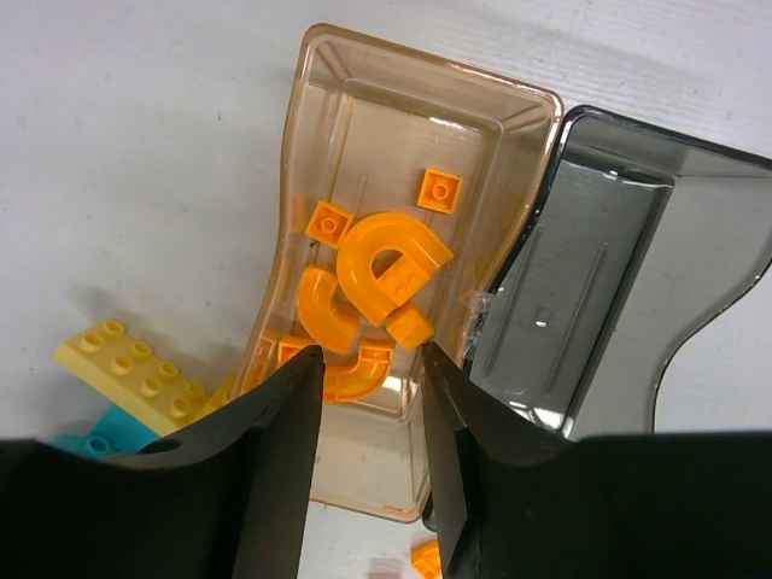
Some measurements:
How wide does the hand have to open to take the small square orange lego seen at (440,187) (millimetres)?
16 millimetres

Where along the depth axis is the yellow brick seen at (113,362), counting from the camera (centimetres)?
20.8 centimetres

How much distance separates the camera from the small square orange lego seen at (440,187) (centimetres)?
20.2 centimetres

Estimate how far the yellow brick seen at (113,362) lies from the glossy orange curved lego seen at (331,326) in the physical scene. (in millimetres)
96 millimetres

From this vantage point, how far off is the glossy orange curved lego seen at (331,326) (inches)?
8.6 inches

